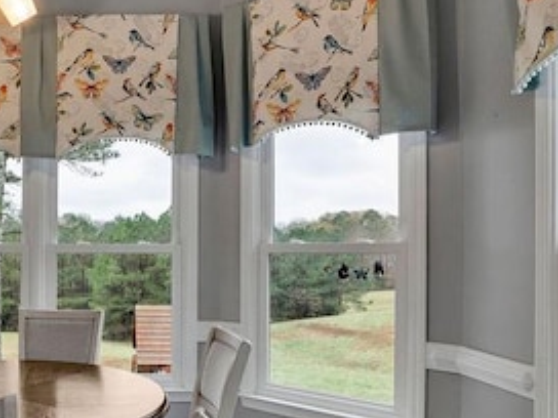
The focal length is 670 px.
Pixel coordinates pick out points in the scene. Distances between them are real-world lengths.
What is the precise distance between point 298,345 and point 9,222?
5.41 ft

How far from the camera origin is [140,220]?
353 centimetres

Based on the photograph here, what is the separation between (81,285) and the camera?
136 inches

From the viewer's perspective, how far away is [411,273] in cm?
301

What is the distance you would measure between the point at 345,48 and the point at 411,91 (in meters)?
0.37

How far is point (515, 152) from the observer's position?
2558 millimetres

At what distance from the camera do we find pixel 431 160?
303 cm

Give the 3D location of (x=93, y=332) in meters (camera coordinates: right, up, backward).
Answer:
(-0.82, -0.55, -2.86)

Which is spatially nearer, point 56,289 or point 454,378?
point 454,378

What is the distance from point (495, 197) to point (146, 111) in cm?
165

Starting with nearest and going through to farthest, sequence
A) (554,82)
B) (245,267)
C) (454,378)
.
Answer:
1. (554,82)
2. (454,378)
3. (245,267)

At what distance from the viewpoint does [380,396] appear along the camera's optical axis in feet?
10.1

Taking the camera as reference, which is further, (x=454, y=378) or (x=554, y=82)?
(x=454, y=378)

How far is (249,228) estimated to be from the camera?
11.2 ft

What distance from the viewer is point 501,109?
2659 millimetres

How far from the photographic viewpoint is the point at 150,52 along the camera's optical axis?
11.3 feet

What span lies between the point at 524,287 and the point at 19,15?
1.92m

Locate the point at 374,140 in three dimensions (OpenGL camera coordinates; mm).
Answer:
(394, 288, -3190)

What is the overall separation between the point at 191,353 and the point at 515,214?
5.53 feet

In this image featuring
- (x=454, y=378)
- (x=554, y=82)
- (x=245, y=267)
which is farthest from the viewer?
(x=245, y=267)

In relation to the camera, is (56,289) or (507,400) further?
(56,289)

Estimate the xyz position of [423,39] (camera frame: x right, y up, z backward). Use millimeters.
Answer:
(542, 654, -2971)

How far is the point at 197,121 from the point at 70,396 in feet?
5.73
